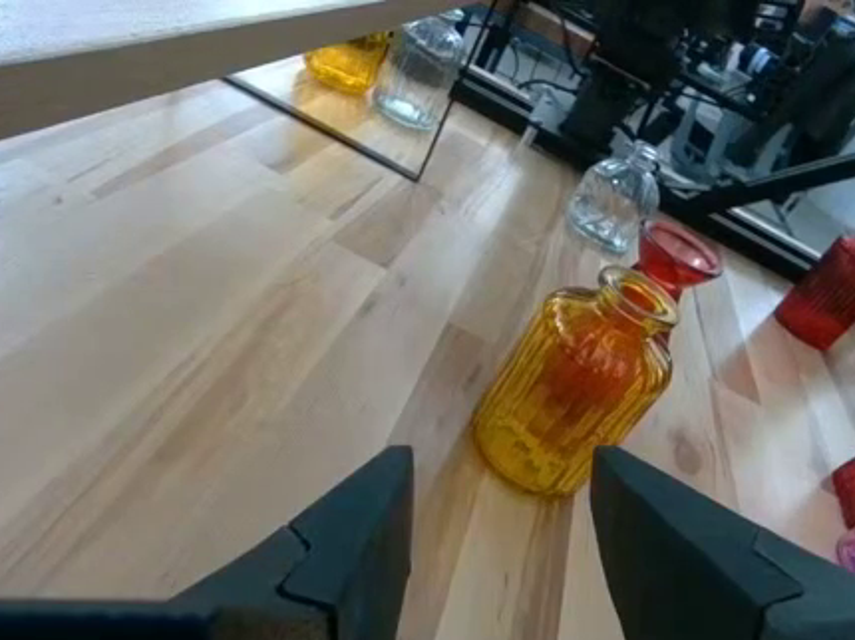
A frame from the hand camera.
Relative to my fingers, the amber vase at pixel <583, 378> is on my right.
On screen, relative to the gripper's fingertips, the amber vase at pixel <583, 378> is higher.
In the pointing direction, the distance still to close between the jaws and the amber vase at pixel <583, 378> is 13.6 centimetres.
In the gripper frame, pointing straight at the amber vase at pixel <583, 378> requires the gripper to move down.
